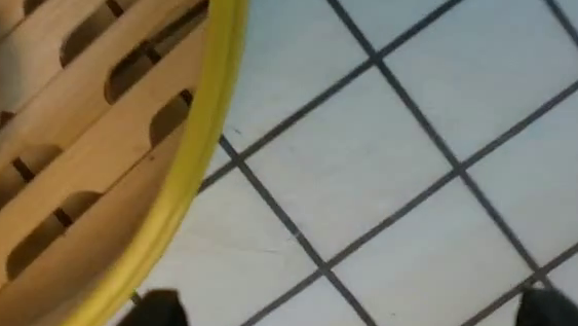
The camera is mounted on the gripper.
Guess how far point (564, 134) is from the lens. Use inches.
9.9

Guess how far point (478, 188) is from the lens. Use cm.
25.4

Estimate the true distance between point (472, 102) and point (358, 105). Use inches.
1.2

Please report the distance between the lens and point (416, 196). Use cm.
25.3

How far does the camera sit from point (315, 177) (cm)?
25.2

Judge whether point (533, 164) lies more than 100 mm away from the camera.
Yep.

